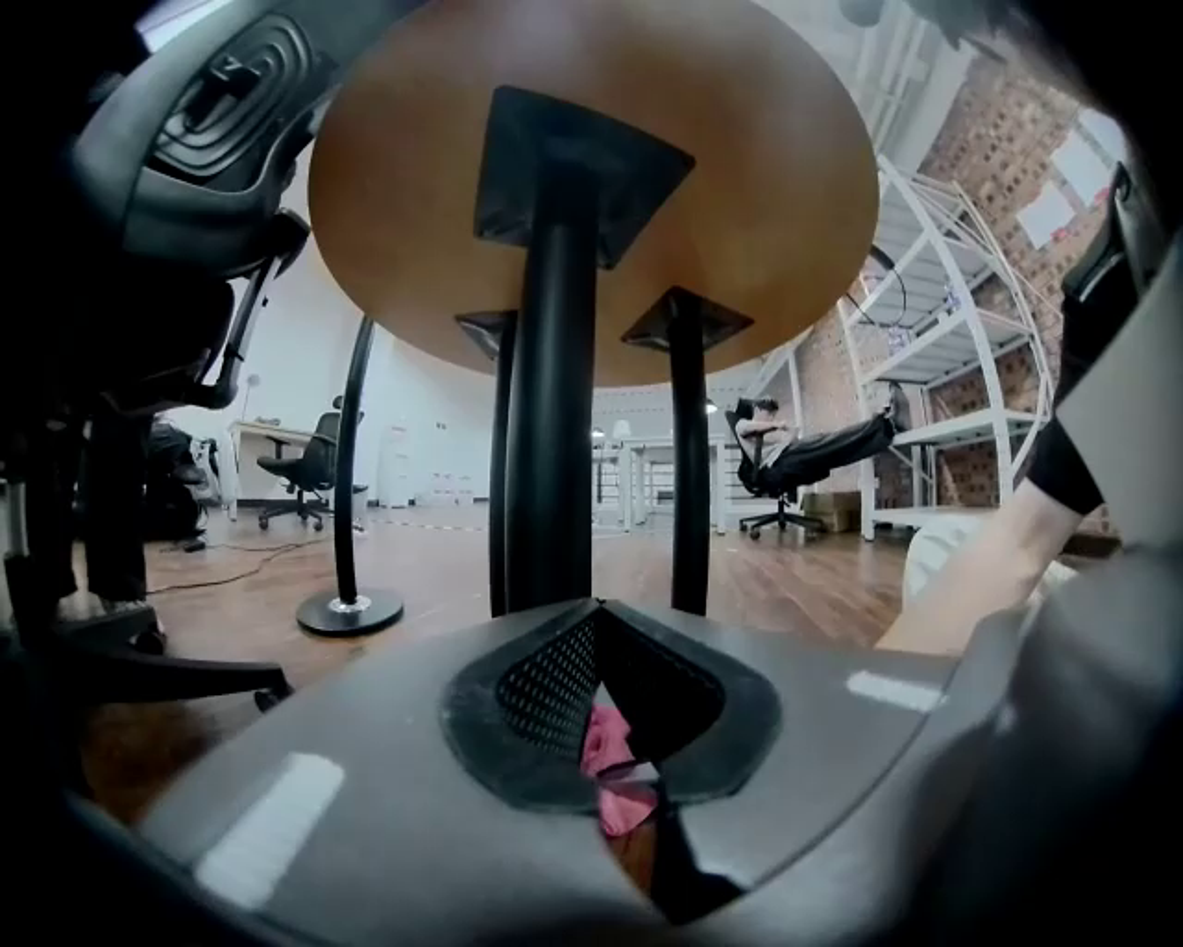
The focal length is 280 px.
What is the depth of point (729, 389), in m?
4.523
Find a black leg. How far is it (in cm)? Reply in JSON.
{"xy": [548, 461], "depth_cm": 21.2}
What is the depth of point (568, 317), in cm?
22.4
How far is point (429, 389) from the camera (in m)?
3.952
